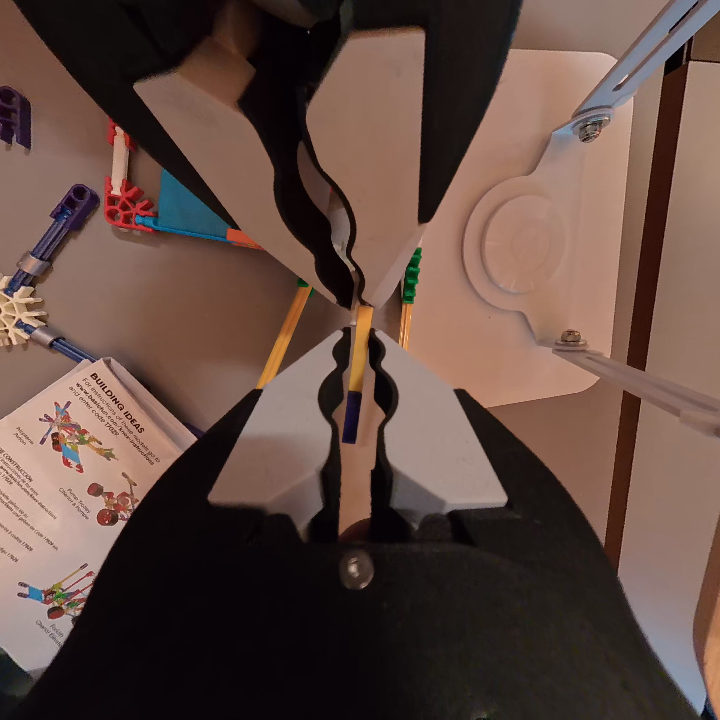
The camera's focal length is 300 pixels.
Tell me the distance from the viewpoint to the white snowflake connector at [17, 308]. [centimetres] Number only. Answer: 15.8
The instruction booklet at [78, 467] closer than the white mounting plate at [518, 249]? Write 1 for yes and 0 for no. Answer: 1
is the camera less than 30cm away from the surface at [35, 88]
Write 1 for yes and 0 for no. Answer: 1
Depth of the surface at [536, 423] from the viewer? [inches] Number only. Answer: 9.6
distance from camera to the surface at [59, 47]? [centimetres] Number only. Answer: 6.2
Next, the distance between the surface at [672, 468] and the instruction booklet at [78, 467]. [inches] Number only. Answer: 18.3
